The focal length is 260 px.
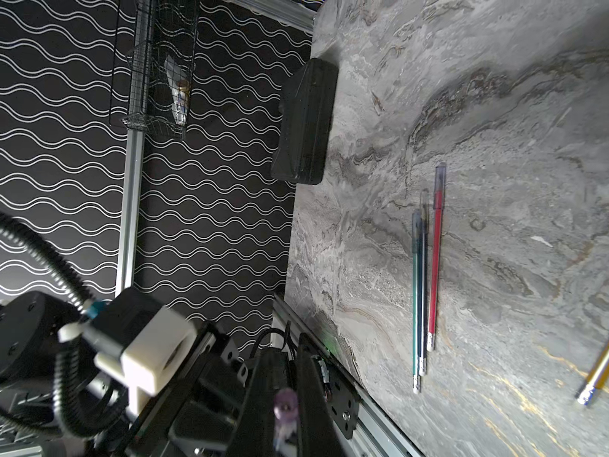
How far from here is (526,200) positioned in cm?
22.8

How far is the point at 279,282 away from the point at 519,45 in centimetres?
65.8

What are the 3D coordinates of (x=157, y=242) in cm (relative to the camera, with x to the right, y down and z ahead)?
(-36.1, 3.1, 60.6)

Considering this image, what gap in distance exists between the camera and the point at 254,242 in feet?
2.331

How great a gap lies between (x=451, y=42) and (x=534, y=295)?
265 millimetres

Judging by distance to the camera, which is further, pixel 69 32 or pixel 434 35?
pixel 69 32

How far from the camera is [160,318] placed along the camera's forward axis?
14.7 cm

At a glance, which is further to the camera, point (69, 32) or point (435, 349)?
point (69, 32)

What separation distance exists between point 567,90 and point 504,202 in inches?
3.49

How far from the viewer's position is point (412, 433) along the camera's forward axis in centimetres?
31.1

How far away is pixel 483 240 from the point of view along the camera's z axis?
0.256 m

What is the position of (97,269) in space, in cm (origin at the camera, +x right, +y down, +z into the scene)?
(-46.8, 8.5, 55.4)

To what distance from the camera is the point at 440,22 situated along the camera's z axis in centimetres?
31.5

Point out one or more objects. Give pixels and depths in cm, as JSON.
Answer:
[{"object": "small purple cap", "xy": [285, 397], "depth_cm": 7.7}]

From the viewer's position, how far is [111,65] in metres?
0.534

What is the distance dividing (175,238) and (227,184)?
0.184 m

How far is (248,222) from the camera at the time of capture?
0.699 m

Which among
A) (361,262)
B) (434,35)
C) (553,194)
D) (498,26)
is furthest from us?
(361,262)
